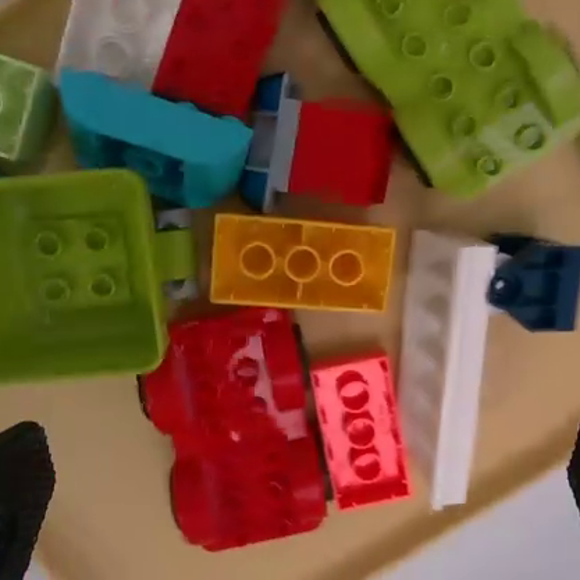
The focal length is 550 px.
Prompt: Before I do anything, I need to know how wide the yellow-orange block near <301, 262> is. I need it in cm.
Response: 3.2 centimetres

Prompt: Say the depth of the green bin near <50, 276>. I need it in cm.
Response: 17.9 centimetres

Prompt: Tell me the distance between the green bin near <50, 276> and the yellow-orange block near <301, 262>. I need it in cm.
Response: 8.4 centimetres

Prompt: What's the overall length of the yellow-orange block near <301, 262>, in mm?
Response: 64 millimetres

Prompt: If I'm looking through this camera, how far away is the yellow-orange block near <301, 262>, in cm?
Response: 19.3 centimetres

